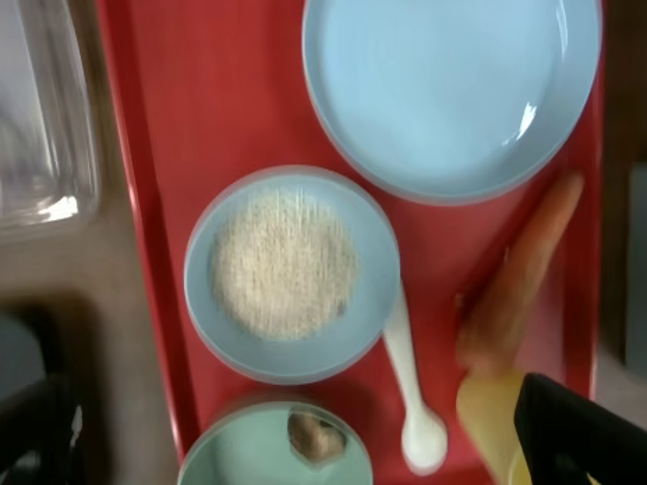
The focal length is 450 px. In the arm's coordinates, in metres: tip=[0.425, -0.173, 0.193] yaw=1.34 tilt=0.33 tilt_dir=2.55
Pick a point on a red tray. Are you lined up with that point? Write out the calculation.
Red tray: at (218, 121)
Going straight down, the gripper lands at: (262, 249)
Offset right in the picture ≈ -0.026 m
Offset up in the picture ≈ 0.075 m
Picture right, in the arm's axes = (cos(yaw), sin(yaw)) = (cos(1.34), sin(1.34)) = (0.229, 0.973)
Picture up, in the arm's axes = (-sin(yaw), cos(yaw)) = (-0.973, 0.229)
Move = offset right · picture right + offset up · picture up = -0.026 · (0.229, 0.973) + 0.075 · (-0.973, 0.229) = (-0.079, -0.008) m
New position = tip + move = (0.425, -0.173) + (-0.079, -0.008) = (0.346, -0.181) m
Distance to move = √((-0.079)² + (-0.008)²) = 0.079 m
Lined up (within 0.02 m)? 0.079 ≥ 0.02, so no
